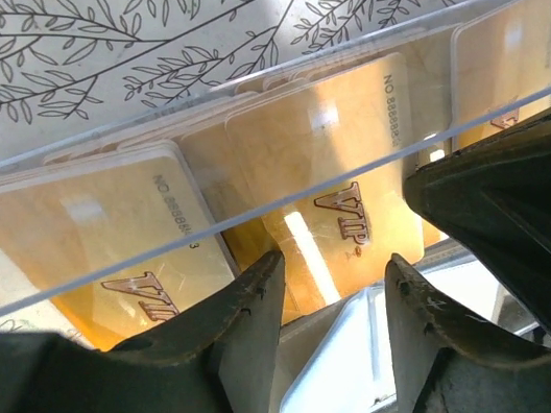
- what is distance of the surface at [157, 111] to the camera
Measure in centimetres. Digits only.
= 13.2
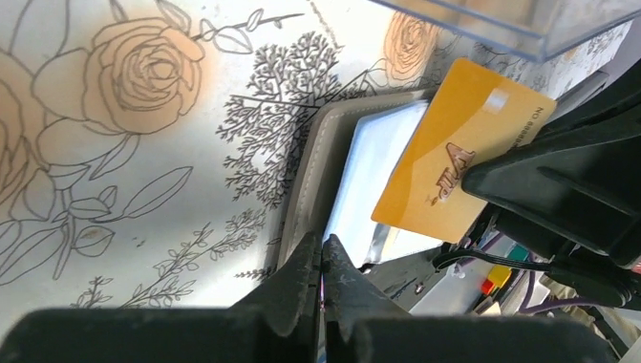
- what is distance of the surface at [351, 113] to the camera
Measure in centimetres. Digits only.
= 14.6
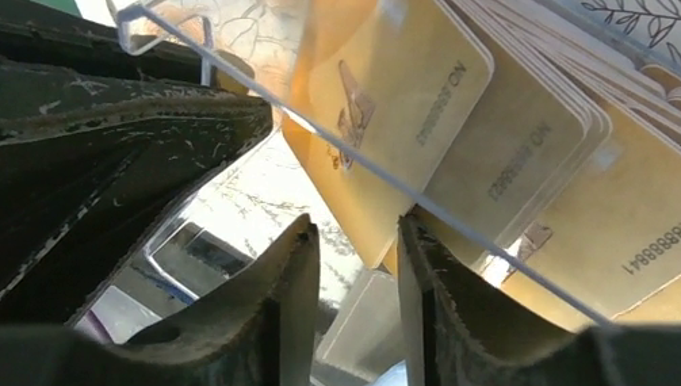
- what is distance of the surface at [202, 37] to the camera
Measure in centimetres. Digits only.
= 11.4
